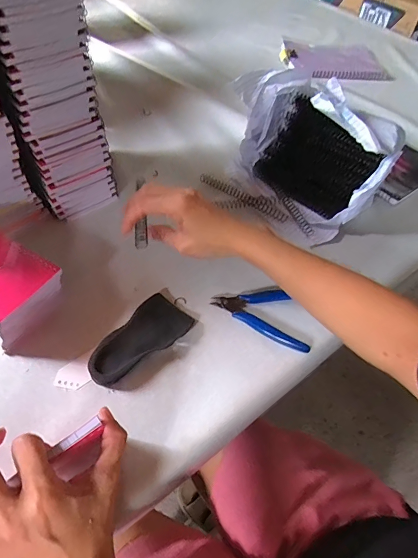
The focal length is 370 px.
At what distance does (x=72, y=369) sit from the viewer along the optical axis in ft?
1.259

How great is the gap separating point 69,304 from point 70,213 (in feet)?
0.484

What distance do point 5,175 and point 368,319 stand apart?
1.433 ft

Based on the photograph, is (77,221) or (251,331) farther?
(77,221)

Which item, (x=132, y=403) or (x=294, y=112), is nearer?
(x=132, y=403)

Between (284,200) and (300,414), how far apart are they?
864mm

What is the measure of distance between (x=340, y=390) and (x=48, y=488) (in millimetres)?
1097

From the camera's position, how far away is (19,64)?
0.376 m

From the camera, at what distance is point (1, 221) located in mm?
499

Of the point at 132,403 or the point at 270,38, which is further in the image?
the point at 270,38

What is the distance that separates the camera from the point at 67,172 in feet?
1.563

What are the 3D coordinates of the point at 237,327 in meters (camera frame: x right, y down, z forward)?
(0.033, 0.056, 0.426)

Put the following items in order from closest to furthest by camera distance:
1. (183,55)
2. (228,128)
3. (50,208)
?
(50,208) → (228,128) → (183,55)

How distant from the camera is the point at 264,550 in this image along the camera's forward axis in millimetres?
427

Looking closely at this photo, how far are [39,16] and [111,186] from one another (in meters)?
0.210

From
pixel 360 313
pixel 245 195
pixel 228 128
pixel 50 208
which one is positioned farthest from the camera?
pixel 228 128

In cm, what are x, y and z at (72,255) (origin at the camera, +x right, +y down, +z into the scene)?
(-17.7, -3.0, 47.8)

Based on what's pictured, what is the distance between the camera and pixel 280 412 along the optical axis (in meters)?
1.186

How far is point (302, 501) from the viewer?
16.85 inches

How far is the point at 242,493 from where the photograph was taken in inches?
18.32

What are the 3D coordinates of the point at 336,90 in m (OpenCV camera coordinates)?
(0.157, -0.231, 0.458)

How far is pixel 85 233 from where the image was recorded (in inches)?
19.74

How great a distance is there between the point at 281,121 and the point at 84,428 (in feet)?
1.642
